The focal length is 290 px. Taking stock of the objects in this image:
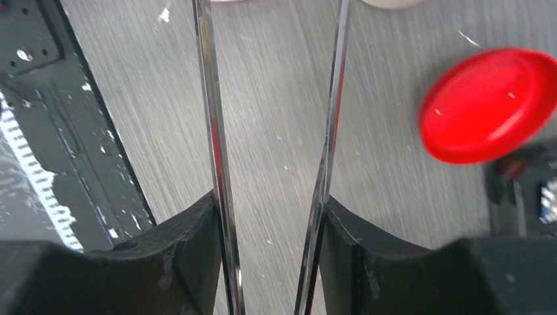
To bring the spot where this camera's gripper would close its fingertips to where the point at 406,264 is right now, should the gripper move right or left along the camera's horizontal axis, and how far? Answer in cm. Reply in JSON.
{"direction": "right", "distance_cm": 2.3}

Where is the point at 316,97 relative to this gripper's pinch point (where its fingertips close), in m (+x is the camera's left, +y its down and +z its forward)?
(-0.046, -0.083, 0.141)

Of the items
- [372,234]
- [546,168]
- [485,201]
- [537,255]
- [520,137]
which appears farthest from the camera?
[485,201]

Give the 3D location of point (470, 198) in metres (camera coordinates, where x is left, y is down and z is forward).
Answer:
(-0.213, 0.041, 0.306)

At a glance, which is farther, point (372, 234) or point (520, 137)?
point (520, 137)

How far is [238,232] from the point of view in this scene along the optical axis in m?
0.342

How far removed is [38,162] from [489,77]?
48.6 centimetres

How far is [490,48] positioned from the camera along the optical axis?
264 mm

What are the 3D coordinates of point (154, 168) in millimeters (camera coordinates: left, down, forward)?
(139, 9, 327)

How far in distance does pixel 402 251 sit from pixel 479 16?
0.291 metres

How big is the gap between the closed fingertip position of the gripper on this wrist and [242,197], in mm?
184

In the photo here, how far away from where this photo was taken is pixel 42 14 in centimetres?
28.3

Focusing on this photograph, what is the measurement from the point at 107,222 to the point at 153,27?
0.784 feet

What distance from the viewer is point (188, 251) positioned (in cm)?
8.1

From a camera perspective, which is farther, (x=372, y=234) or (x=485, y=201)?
(x=485, y=201)

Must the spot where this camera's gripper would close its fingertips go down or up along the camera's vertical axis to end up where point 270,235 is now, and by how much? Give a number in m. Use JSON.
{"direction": "down", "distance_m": 0.071}

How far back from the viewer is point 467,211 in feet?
1.019

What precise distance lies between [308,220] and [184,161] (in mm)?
157

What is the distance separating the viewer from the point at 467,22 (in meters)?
0.260

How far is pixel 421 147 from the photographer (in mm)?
295

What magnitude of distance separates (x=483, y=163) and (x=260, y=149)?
23.5cm

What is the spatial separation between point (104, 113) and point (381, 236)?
329 millimetres

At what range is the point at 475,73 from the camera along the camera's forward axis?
9.73 inches

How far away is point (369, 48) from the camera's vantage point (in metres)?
0.273

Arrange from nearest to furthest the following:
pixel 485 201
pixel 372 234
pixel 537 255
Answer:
pixel 537 255, pixel 372 234, pixel 485 201

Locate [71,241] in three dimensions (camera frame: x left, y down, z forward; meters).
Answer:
(0.263, 0.105, 0.363)
